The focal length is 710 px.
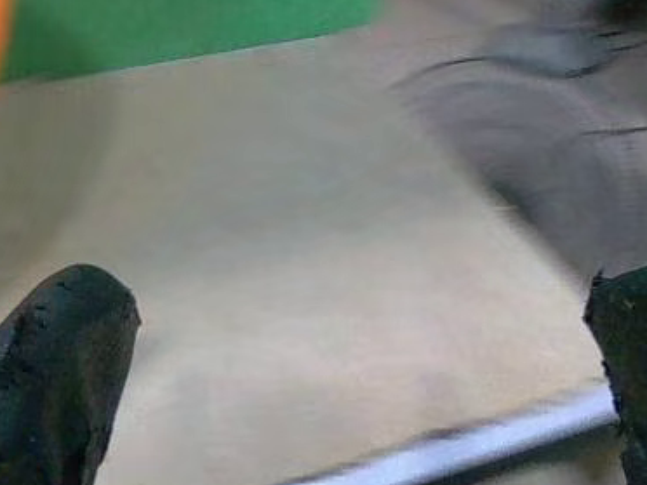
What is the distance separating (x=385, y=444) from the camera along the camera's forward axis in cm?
23.8

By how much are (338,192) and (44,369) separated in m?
0.287

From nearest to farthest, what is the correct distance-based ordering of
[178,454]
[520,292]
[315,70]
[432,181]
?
[178,454] → [520,292] → [432,181] → [315,70]

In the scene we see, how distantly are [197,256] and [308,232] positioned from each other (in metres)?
0.052

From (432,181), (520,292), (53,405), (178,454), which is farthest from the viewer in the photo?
(432,181)

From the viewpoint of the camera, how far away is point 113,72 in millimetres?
467

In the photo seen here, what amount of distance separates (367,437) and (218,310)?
86 millimetres

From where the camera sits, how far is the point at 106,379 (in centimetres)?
8.9

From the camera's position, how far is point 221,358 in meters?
0.269

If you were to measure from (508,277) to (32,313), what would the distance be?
0.243 m

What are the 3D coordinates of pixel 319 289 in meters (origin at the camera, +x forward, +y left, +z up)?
(0.297, 0.002, -0.020)

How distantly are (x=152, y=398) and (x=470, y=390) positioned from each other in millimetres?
115

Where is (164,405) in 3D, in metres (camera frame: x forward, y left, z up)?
(0.254, 0.057, -0.059)

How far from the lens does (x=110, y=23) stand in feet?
1.465

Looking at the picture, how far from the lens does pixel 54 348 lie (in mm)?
76

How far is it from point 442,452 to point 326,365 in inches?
2.13

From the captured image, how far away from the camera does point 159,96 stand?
44.3 centimetres

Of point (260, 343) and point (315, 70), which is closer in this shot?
point (260, 343)

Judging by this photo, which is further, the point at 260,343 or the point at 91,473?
the point at 260,343

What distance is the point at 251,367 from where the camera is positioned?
26.6cm

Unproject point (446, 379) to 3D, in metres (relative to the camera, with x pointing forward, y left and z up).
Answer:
(0.257, -0.044, -0.050)

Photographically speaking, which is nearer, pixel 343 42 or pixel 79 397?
pixel 79 397

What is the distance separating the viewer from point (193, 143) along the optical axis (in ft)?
1.307
